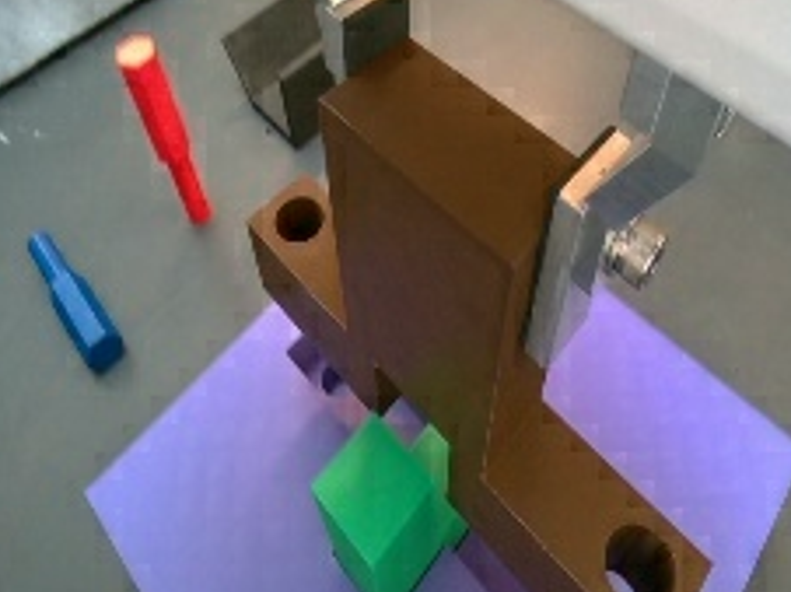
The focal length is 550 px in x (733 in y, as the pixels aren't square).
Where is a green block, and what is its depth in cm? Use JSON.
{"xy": [379, 506], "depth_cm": 18.0}
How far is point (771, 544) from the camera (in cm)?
27.6
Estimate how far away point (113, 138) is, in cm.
43.3
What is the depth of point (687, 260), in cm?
35.6
